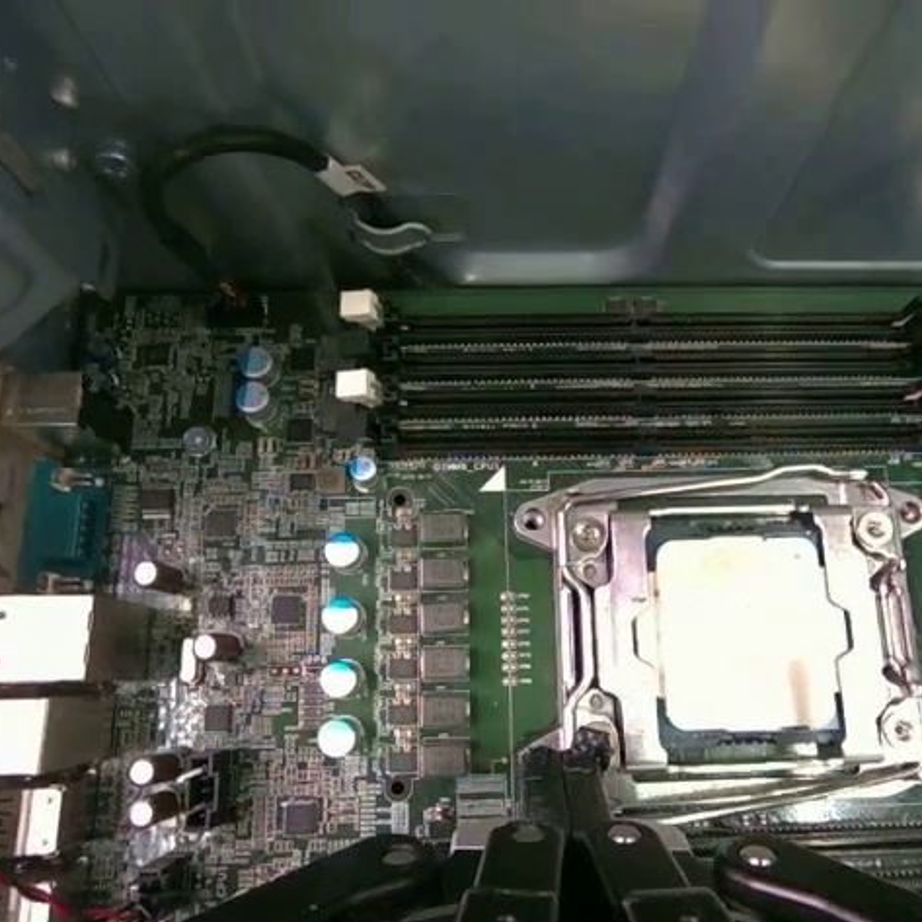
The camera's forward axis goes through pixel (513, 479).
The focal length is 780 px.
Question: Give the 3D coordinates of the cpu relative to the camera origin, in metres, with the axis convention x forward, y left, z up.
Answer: (0.176, -0.054, -0.035)

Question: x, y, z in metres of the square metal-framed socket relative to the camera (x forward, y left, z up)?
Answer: (0.179, -0.092, -0.039)

